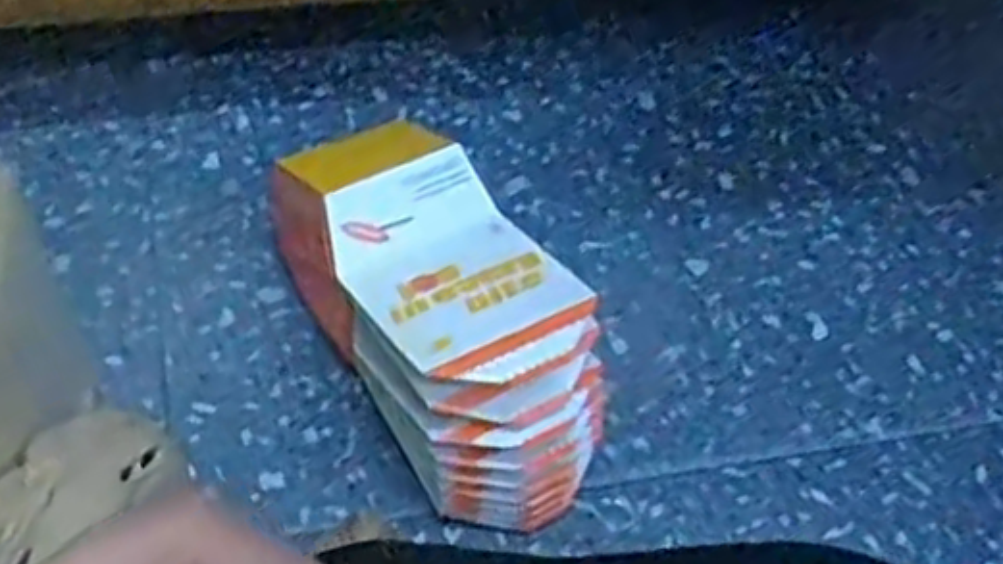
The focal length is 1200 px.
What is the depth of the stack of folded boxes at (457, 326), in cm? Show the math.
Opposite edges: (320, 144), (558, 519)
Real size ≈ 26.2 cm
Size in the image = sqrt((558 - 320)^2 + (519 - 144)^2) = 444 px
Distance = focal length * real size / size in the image = 1200 * 26.2 / 444 = 70.8 cm
